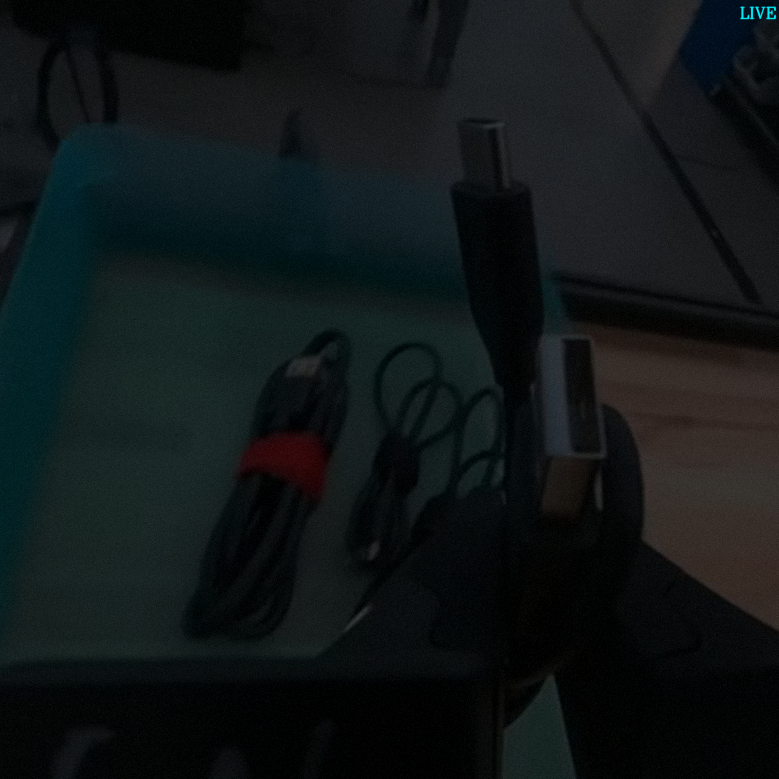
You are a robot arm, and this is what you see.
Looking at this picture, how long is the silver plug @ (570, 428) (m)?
0.018 m
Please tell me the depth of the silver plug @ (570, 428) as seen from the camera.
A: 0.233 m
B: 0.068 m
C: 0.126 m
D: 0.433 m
B
